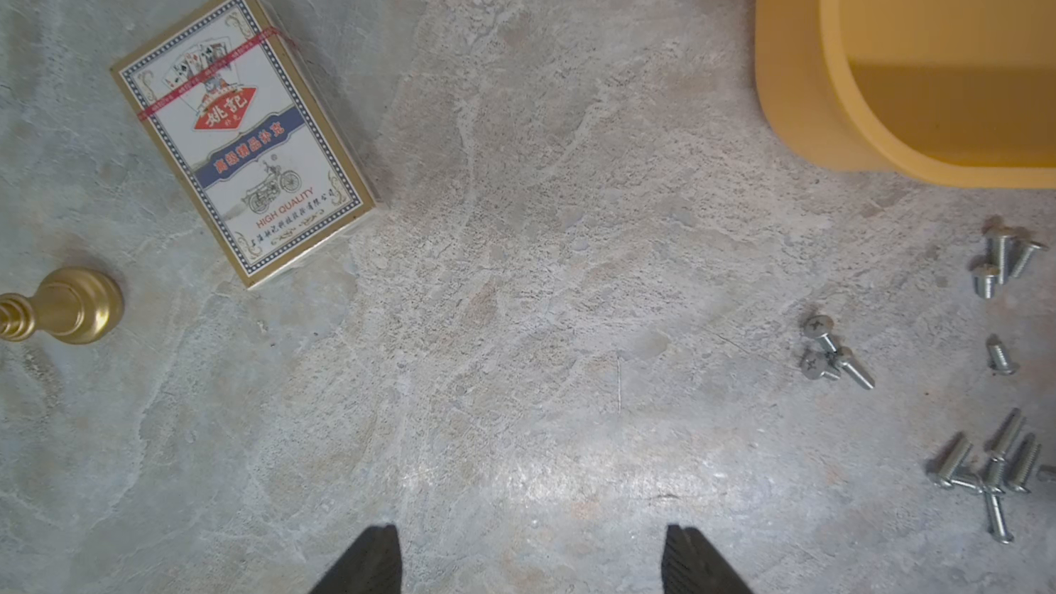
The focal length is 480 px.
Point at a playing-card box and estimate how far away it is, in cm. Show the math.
Pixel: (246, 136)
Opposite edges: (178, 179), (313, 93)
Apparent size = √((313 − 178)² + (179 − 93)²) = 160 px
True size ≈ 5.7 cm
Depth = focal length × true size / apparent size = 480 × 5.7 / 160 = 17.1 cm
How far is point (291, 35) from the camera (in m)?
0.186
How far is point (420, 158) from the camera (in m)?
0.193
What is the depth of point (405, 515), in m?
0.208
